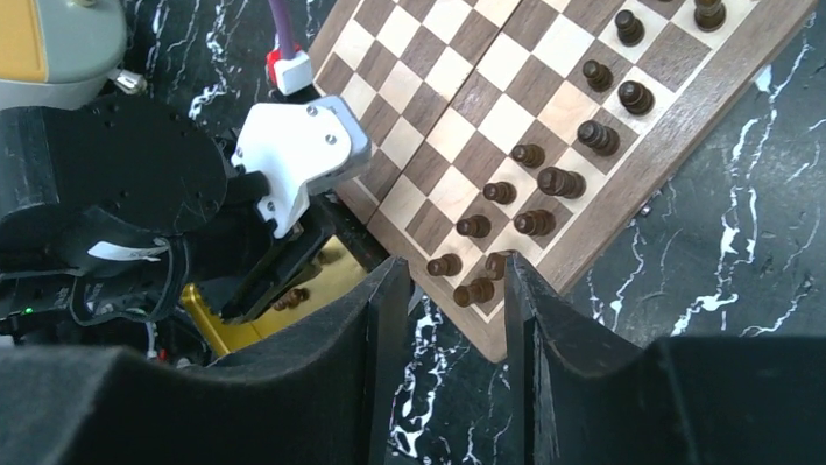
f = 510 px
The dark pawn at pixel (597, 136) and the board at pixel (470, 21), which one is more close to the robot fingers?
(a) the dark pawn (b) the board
a
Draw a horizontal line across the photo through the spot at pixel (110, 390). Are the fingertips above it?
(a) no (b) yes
b
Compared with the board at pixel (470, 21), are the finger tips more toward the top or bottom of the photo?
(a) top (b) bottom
b
